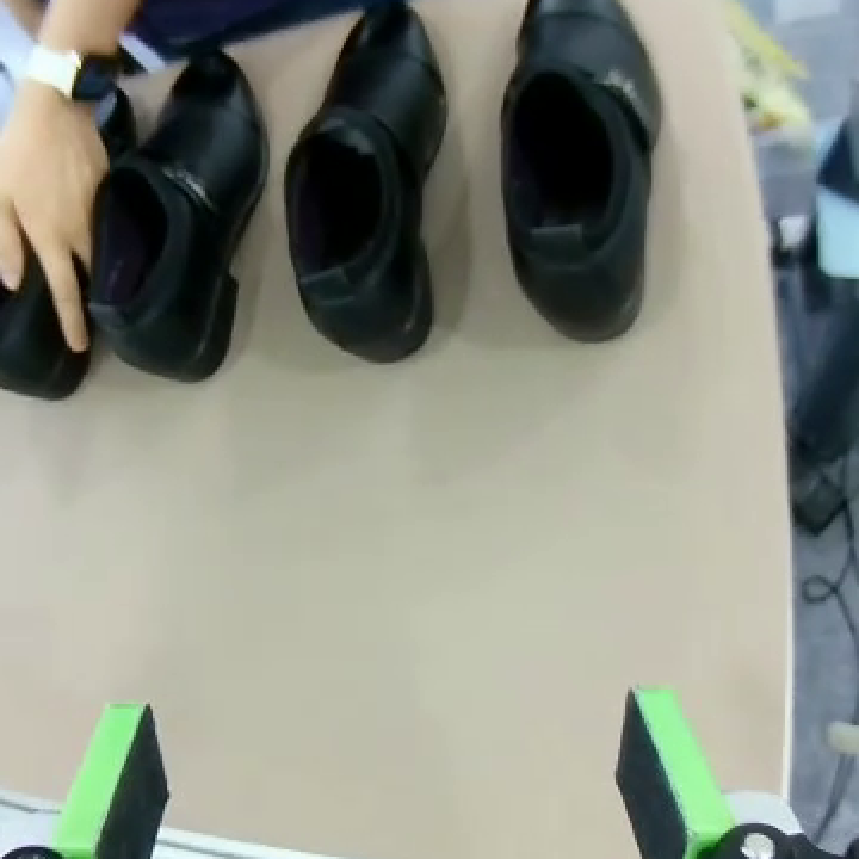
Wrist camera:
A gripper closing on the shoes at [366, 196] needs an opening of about 8.1 cm.
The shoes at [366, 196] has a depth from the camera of 50.3 cm.
